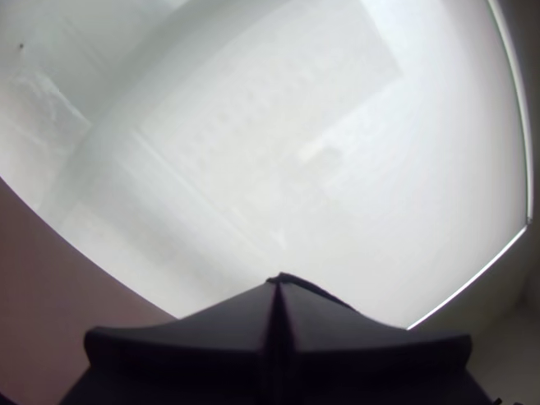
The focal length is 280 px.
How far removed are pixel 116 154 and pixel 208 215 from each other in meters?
0.262

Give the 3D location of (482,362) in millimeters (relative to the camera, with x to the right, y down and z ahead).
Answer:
(1390, 1032, 1234)

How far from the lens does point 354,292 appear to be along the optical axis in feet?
2.965

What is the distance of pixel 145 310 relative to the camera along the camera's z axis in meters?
0.562

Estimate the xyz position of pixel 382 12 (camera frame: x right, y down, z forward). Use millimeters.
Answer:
(256, -444, 512)

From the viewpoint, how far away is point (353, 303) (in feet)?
3.047

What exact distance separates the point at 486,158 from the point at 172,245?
1019 mm

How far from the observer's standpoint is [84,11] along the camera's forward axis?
1.289 feet

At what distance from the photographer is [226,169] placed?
0.630m

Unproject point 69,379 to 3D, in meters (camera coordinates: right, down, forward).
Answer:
(-0.319, 0.273, 0.296)

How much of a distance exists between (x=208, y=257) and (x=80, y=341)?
1.323ft

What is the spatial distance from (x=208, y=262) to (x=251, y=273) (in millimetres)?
128

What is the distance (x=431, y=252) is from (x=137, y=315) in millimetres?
947

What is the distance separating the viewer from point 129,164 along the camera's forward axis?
1.868ft

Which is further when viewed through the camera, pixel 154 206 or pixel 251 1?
pixel 154 206

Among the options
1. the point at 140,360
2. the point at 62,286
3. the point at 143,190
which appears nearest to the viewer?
the point at 140,360

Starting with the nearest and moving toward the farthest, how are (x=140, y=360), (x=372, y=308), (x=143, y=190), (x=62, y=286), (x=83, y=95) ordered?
(x=140, y=360), (x=62, y=286), (x=83, y=95), (x=143, y=190), (x=372, y=308)

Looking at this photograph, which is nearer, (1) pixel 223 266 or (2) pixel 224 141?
(2) pixel 224 141

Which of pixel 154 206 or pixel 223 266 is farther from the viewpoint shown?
pixel 223 266

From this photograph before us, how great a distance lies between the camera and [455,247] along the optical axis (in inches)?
36.18

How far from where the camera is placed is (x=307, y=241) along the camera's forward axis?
0.768 metres

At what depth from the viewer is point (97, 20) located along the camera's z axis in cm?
41.2

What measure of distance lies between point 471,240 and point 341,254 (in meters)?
0.603
